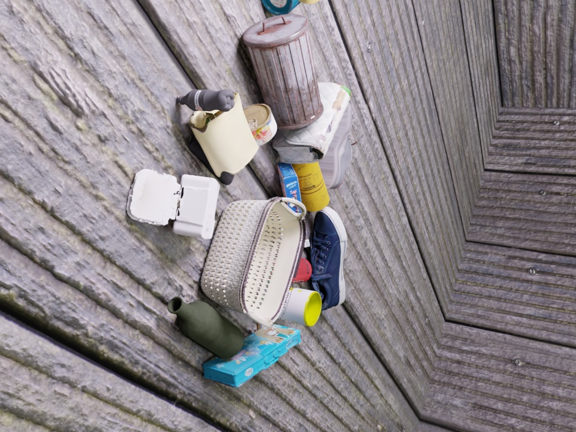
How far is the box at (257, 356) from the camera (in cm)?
118.1
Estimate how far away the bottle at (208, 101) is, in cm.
94.1
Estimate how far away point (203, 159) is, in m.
1.05
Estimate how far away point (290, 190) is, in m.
1.26
